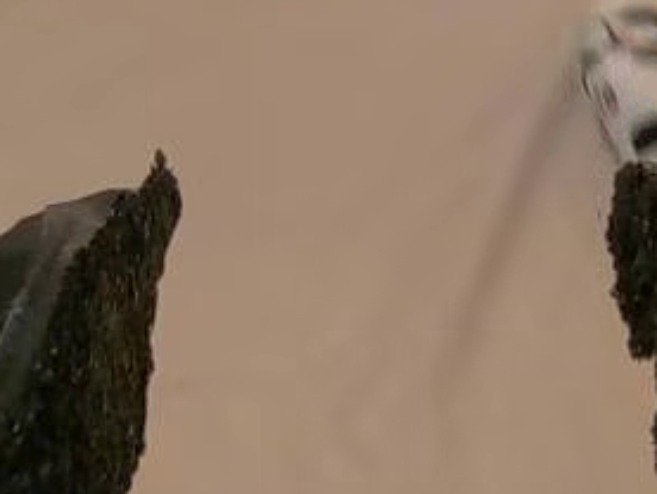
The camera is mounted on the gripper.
<question>Estimate, in the real 3D scene, the distance from pixel (485, 129) to pixel (24, 454).</question>
<answer>~49.0 cm</answer>
<question>Give the depth of pixel (504, 233) relative to the camera.</question>
<answer>49.0 cm.</answer>
<question>Is it the case that pixel (411, 343) lies farther from the camera than pixel (24, 454)?</question>
<answer>Yes</answer>
<question>Depth of pixel (624, 55) from the viewer?</question>
<answer>Roughly 43.0 cm.</answer>
<question>Can you tell me which is farther away, pixel (387, 442) or pixel (485, 129)?</question>
<answer>Pixel (485, 129), it's more distant.</answer>
